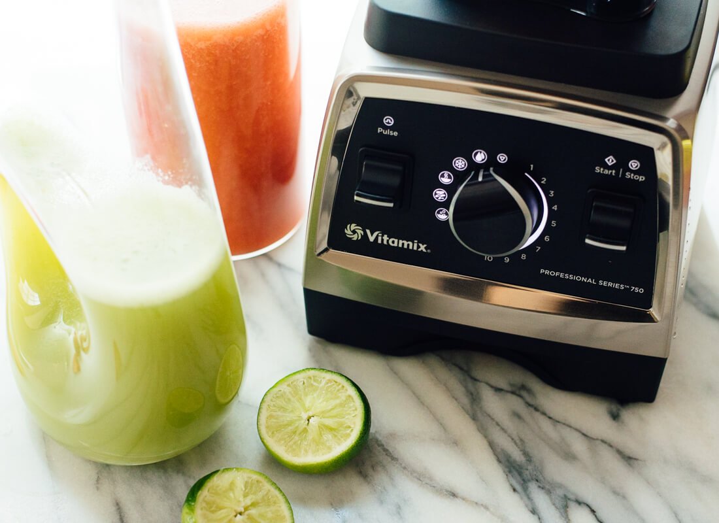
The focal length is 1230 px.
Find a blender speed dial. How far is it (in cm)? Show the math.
Location: (497, 210)
Edges: (450, 226), (544, 195)
Apparent size = sqrt((544 - 450)^2 + (226 - 195)^2) = 99 px
Physical size ≈ 4.7 cm
Distance from the camera = focal length * physical size / apparent size = 1230 * 4.7 / 99 = 58.4 cm
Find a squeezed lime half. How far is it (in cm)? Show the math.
Location: (314, 420)
Edges: (257, 427), (369, 414)
Apparent size = sqrt((369 - 257)^2 + (427 - 414)^2) = 113 px
Physical size ≈ 5.7 cm
Distance from the camera = focal length * physical size / apparent size = 1230 * 5.7 / 113 = 62.0 cm
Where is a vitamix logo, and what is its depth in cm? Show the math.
Location: (383, 238)
Edges: (344, 229), (429, 250)
Apparent size = sqrt((429 - 344)^2 + (250 - 229)^2) = 88 px
Physical size ≈ 4.4 cm
Distance from the camera = focal length * physical size / apparent size = 1230 * 4.4 / 88 = 61.5 cm
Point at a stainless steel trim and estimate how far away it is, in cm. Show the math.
Location: (525, 111)
Edges: (338, 93), (677, 231)
Apparent size = sqrt((677 - 338)^2 + (231 - 93)^2) = 366 px
Physical size ≈ 16.8 cm
Distance from the camera = focal length * physical size / apparent size = 1230 * 16.8 / 366 = 56.5 cm
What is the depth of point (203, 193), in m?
0.571
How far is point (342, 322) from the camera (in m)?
0.677
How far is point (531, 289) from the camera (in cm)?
61.8
